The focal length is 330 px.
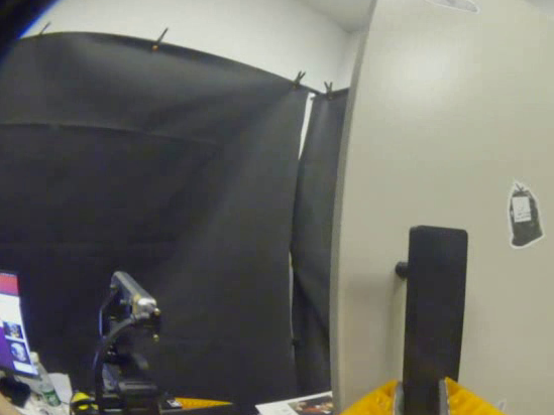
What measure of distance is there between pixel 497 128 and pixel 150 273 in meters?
1.15

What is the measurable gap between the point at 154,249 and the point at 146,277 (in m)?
0.11

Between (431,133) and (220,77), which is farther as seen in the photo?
(220,77)

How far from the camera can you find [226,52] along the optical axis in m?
1.45

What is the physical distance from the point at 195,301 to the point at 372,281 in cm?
96.5

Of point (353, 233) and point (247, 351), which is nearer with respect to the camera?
point (353, 233)

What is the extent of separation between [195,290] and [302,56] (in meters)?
1.45

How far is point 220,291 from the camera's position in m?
0.99

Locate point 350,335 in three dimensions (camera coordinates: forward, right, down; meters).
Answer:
(0.138, 0.031, 0.068)

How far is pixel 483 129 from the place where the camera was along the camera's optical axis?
169 mm

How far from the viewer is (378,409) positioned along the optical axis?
3.92 inches

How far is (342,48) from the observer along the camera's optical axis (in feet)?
6.07

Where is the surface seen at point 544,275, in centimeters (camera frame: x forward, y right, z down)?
(15.8, 17.6, 4.9)

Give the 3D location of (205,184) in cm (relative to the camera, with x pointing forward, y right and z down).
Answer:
(113.6, -26.1, -9.4)

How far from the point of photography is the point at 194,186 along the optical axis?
1.14m

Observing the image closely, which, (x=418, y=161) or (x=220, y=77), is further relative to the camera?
(x=220, y=77)

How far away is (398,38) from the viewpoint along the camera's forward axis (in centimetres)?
17.7

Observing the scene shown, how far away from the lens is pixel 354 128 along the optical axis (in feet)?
0.53

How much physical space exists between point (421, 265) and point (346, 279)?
0.04 m

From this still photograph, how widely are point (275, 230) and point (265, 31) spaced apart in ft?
4.14

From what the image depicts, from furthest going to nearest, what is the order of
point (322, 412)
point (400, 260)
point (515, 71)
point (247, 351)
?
point (247, 351) > point (322, 412) > point (515, 71) > point (400, 260)

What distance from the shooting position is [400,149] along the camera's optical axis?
0.16m

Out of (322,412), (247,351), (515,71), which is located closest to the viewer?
(515,71)
